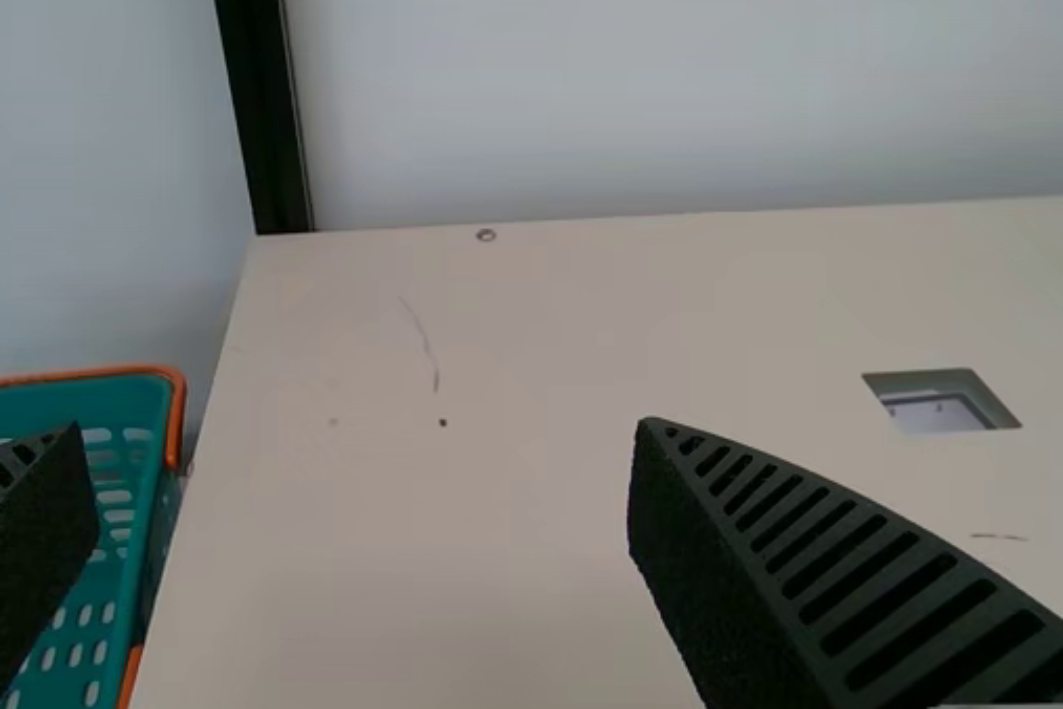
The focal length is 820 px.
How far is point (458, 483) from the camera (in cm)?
39.8
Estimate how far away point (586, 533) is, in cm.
37.1
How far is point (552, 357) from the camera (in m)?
0.471
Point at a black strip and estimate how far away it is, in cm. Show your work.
Pixel: (261, 89)
Edge pixels: (232, 91), (290, 81)
Size in the image = √((290 − 232)² + (91 − 81)²) = 59 px
Physical size ≈ 3.8 cm
Depth = focal length × physical size ÷ size in the image = 820 × 3.8 ÷ 59 = 52.8 cm
